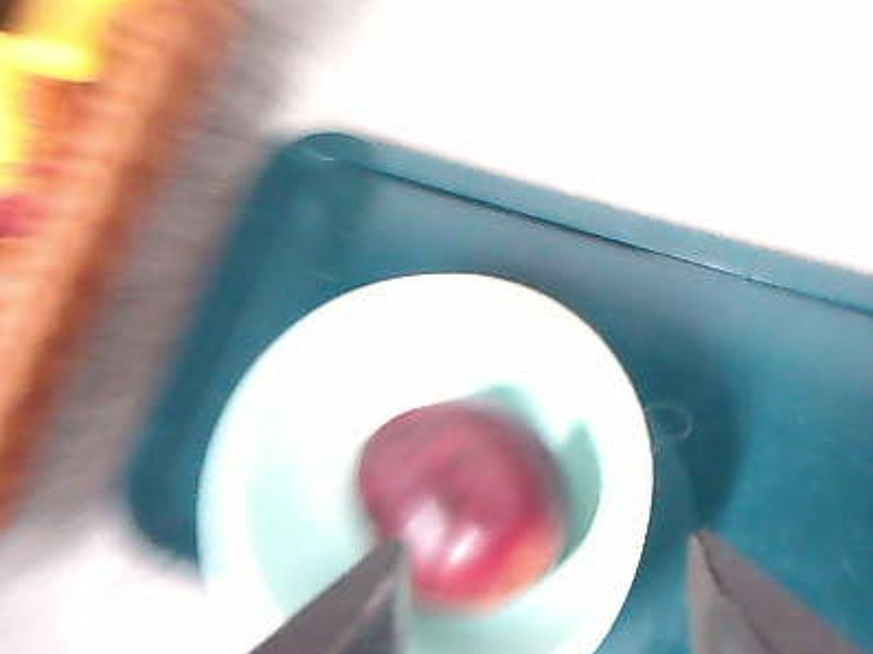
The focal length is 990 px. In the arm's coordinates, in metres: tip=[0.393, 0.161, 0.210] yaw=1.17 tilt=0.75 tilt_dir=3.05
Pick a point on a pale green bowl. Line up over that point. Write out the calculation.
Pale green bowl: at (402, 345)
Going straight down, the gripper lands at: (708, 635)
Offset right in the picture ≈ -0.084 m
Offset up in the picture ≈ 0.083 m
Picture right, in the arm's axes = (cos(yaw), sin(yaw)) = (cos(1.17), sin(1.17)) = (0.390, 0.921)
Picture up, in the arm's axes = (-sin(yaw), cos(yaw)) = (-0.921, 0.390)
Move = offset right × picture right + offset up × picture up = -0.084 × (0.390, 0.921) + 0.083 × (-0.921, 0.390) = (-0.109, -0.045) m
New position = tip + move = (0.393, 0.161) + (-0.109, -0.045) = (0.284, 0.116) m
Length of the move = √((-0.109)² + (-0.045)²) = 0.118 m
Lined up before the move (within 0.02 m)? 0.118 ≥ 0.02, so no
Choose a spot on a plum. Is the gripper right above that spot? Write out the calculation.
Plum: at (455, 479)
Going straight down, the gripper lands at: (708, 635)
Offset right in the picture ≈ -0.056 m
Offset up in the picture ≈ 0.036 m
Picture right, in the arm's axes = (cos(yaw), sin(yaw)) = (cos(1.17), sin(1.17)) = (0.390, 0.921)
Picture up, in the arm's axes = (-sin(yaw), cos(yaw)) = (-0.921, 0.390)
Move = offset right × picture right + offset up × picture up = -0.056 × (0.390, 0.921) + 0.036 × (-0.921, 0.390) = (-0.055, -0.038) m
New position = tip + move = (0.393, 0.161) + (-0.055, -0.038) = (0.338, 0.123) m
Length of the move = √((-0.055)² + (-0.038)²) = 0.067 m
Lined up (within 0.02 m)? 0.067 ≥ 0.02, so no
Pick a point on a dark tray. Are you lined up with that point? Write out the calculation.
Dark tray: at (830, 407)
Going straight down, the gripper lands at: (708, 635)
Offset right in the picture ≈ 0.040 m
Offset up in the picture ≈ 0.066 m
Picture right, in the arm's axes = (cos(yaw), sin(yaw)) = (cos(1.17), sin(1.17)) = (0.390, 0.921)
Picture up, in the arm's axes = (-sin(yaw), cos(yaw)) = (-0.921, 0.390)
Move = offset right × picture right + offset up × picture up = 0.040 × (0.390, 0.921) + 0.066 × (-0.921, 0.390) = (-0.045, 0.063) m
New position = tip + move = (0.393, 0.161) + (-0.045, 0.063) = (0.348, 0.224) m
Length of the move = √((-0.045)² + 0.063²) = 0.077 m
Lined up (within 0.02 m)? 0.077 ≥ 0.02, so no
